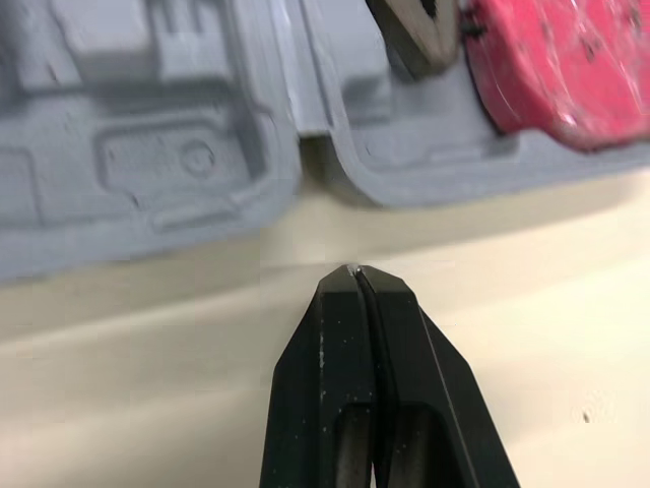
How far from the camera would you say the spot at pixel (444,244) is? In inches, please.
Its depth is about 4.3 in.
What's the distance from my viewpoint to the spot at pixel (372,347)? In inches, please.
The depth is 2.8 in.
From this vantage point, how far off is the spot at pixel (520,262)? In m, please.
Roughly 0.115 m.
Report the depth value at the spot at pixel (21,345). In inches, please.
It's about 3.2 in away.
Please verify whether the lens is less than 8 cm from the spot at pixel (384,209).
No.
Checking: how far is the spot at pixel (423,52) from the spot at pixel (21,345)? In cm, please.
~11.0 cm
